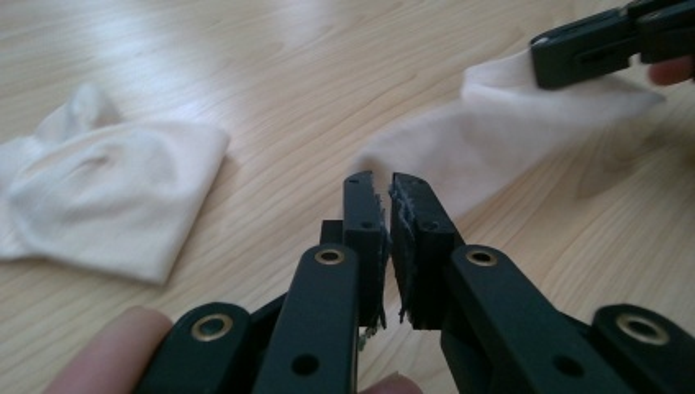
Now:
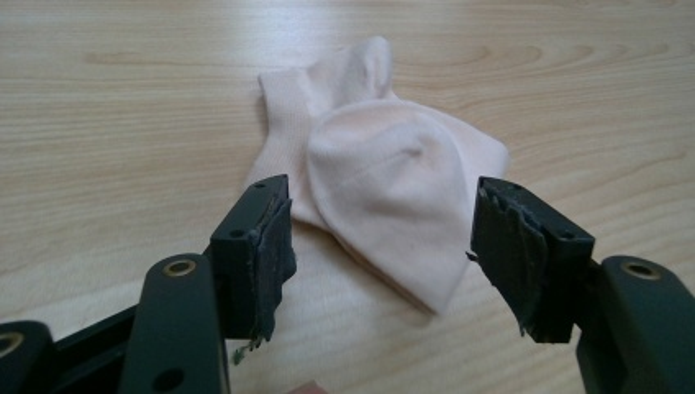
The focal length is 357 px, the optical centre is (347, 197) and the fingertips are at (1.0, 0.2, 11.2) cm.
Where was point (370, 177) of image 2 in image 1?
[54, 194]
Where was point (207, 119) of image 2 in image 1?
out of view
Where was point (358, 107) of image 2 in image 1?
[64, 145]
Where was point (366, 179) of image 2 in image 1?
[51, 197]
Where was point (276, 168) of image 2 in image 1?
out of view
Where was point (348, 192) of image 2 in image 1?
[43, 214]
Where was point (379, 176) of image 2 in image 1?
[63, 190]
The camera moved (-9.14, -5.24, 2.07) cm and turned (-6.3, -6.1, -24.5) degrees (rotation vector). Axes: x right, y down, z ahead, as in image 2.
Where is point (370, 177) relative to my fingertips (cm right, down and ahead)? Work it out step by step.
In image 1: (54, 194)
Lens distortion: small
Corrected for the turn = (54, 194) rotated by (6.3, 6.1, 24.5) degrees = (139, 49)
Parallax in x = 139 - 370 = -231 px
Pixels from centre = 139 - 347 = -208 px
Depth = (focal length * move right - pixels from centre * move ahead) / parallax = (357 * (-9.14) - (-208) * 2.07) / (-231) = (-3262.98 - (-430.56)) / (-231) = -2832.42 / (-231) = 12.3 cm
Right of the camera = (x - centre x) * depth / focal length = (370 - 347) * 12.3 / 357 = 0.8 cm
Down from the camera = (y - centre y) * depth / focal length = (177 - 197) * 12.3 / 357 = -0.7 cm
Offset = (right, down, depth) - fingertips = (0.8, -0.7, 12.3) - (1.0, 0.2, 11.2) = (-0.2, -0.9, 1.1) cm
Is that point where the fingertips would close? maybe
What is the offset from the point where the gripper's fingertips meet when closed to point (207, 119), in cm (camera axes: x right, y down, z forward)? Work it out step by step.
In image 1: out of view, so can't triangulate
Depth by eye ≈ 14.9 cm
Right of the camera = (x - centre x) * depth / focal length = (207 - 347) * 14.9 / 357 = -5.8 cm
Down from the camera = (y - centre y) * depth / focal length = (119 - 197) * 14.9 / 357 = -3.3 cm
Offset = (right, down, depth) - fingertips = (-5.8, -3.3, 14.9) - (1.0, 0.2, 11.2) = (-6.8, -3.5, 3.7) cm
Is that point where the fingertips would close? no
